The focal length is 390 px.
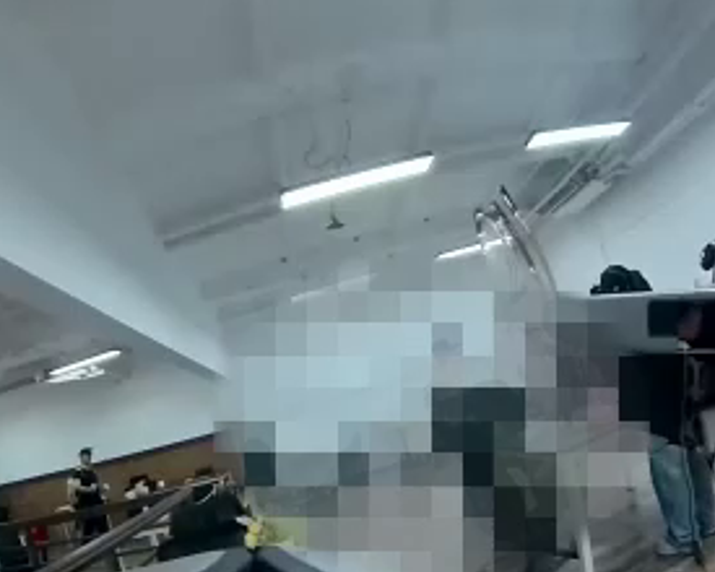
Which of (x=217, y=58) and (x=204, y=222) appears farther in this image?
(x=204, y=222)

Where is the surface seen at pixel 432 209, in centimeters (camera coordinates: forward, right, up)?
(598.9, 110.6, 111.8)

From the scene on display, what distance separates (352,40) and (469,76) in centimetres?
136.9

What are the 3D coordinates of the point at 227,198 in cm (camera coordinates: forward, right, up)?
(402.0, -132.4, 95.7)

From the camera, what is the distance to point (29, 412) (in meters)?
4.965

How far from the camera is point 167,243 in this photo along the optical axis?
3.950 metres

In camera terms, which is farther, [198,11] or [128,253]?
[128,253]

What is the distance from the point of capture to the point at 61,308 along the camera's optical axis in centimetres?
161.5

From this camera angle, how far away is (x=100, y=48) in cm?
201.8

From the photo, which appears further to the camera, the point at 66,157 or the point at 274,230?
the point at 274,230

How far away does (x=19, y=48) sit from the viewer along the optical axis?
1666 mm

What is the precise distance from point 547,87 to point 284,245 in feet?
12.051

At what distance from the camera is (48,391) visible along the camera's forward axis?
17.092 feet

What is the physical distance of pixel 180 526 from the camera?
1.394m

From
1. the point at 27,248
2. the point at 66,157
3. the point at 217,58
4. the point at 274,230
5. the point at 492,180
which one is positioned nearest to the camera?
the point at 27,248

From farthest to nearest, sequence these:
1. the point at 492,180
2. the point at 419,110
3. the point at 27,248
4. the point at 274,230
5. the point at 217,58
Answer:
the point at 492,180 > the point at 274,230 > the point at 419,110 > the point at 217,58 > the point at 27,248

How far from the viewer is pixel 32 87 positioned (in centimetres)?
177.0

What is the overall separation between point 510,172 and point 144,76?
189.81 inches

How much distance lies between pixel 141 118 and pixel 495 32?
121.12 inches

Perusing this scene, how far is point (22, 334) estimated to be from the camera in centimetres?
411.9

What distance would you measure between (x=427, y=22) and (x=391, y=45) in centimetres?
34.5

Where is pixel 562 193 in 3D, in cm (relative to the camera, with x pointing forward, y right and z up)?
(579.6, 298.6, 137.2)

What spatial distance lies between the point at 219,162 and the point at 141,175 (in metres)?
0.728
